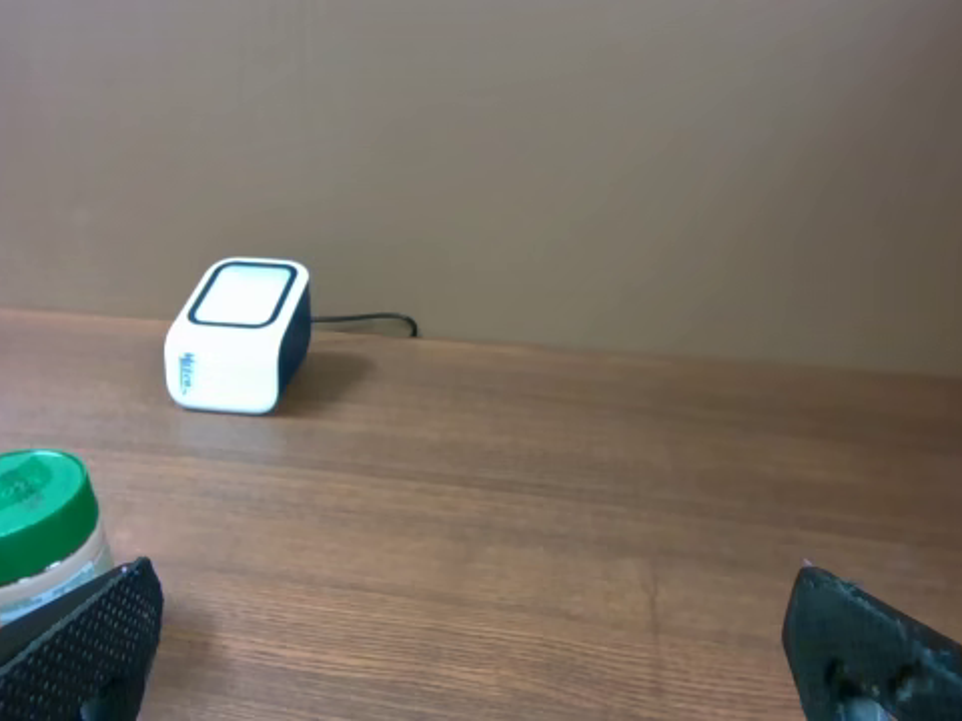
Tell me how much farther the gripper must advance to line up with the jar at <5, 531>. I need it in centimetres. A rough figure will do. 13 cm forward.
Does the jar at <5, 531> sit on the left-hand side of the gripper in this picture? yep
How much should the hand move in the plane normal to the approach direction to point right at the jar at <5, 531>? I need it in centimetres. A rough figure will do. 18 cm left, 9 cm down.
